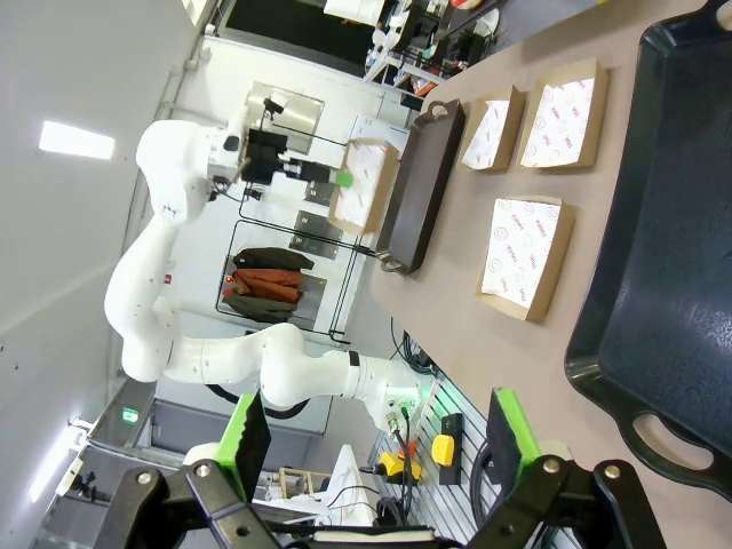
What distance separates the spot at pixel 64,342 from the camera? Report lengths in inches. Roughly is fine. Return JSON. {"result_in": 99}
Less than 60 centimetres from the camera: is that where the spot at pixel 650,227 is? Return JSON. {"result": true}
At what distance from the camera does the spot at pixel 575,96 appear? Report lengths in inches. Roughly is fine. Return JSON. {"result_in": 18}
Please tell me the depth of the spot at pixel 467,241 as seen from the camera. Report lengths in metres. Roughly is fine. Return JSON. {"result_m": 0.68}
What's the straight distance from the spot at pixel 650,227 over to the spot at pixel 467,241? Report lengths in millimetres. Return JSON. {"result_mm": 370}
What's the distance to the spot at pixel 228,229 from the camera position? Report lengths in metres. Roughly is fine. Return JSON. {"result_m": 3.98}
